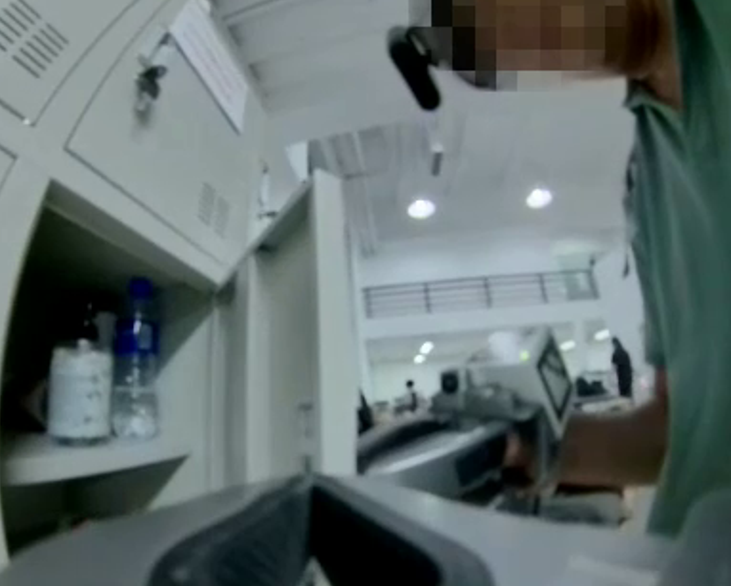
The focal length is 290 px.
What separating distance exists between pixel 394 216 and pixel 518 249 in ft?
10.08

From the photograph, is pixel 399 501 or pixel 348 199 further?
pixel 348 199

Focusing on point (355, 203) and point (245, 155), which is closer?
point (245, 155)

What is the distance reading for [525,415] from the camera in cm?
17.1

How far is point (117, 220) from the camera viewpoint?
0.19 metres

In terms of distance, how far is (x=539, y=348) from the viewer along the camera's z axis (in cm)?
19.6

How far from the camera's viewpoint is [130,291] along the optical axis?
32.8 cm

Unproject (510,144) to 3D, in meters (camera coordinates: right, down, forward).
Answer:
(2.527, -2.566, 4.668)

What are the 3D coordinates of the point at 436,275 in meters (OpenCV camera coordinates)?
(1.640, -0.410, 6.786)

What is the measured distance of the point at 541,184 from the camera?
556.8 centimetres

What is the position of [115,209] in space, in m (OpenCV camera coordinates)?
(-0.211, -0.082, 0.191)

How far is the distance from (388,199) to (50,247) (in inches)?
236.05

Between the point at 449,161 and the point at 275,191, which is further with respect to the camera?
the point at 449,161

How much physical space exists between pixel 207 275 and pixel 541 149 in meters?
6.11

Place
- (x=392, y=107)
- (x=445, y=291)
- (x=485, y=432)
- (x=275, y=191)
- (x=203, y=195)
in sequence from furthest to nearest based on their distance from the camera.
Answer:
(x=445, y=291), (x=392, y=107), (x=275, y=191), (x=203, y=195), (x=485, y=432)

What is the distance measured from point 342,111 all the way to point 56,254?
1.56m

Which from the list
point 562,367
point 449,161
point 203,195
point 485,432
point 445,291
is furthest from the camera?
point 445,291

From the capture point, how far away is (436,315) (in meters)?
6.55

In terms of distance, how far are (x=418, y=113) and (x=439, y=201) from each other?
4841 mm

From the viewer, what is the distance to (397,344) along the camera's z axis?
256.56 inches

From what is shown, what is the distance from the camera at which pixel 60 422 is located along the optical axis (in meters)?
0.17

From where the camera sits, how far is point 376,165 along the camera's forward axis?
4970mm

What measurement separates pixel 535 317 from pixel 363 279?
4037 millimetres
